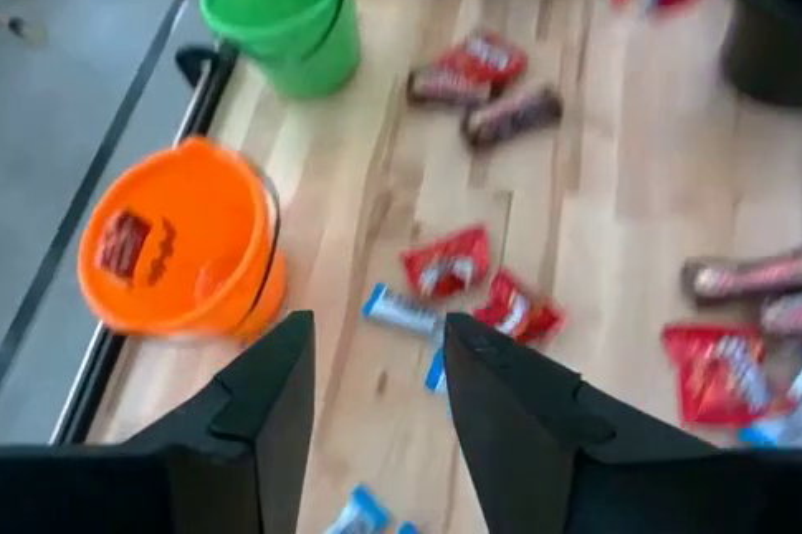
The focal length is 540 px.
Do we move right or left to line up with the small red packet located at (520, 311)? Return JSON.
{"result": "right"}
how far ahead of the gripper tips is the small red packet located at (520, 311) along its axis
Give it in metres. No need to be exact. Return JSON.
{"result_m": 0.29}
